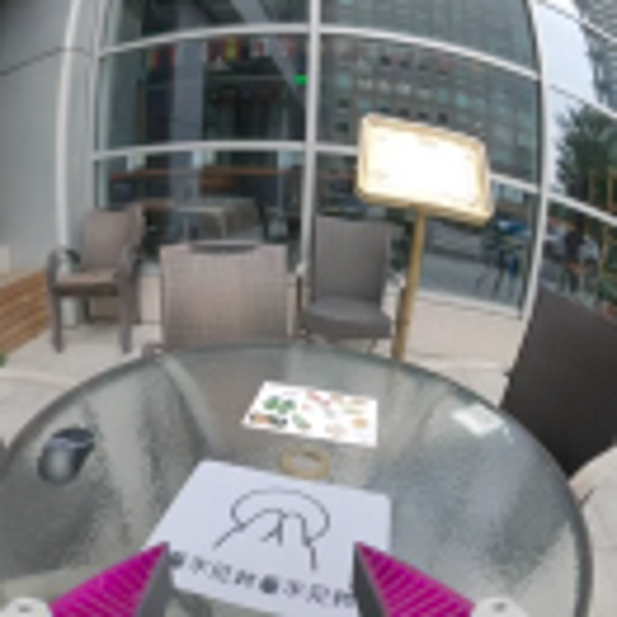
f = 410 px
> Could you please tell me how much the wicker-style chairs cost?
I'm sorry, but the price of the chairs can't be told from the photo.
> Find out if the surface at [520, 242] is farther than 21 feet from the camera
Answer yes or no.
no
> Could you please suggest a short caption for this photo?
Outdoor patio seating beside a glass-fronted building
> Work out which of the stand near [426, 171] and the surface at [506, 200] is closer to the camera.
The stand near [426, 171], I think.
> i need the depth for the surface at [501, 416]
It's about 2.4 feet away.
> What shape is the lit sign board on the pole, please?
The sign board is rectangular with rounded corners.
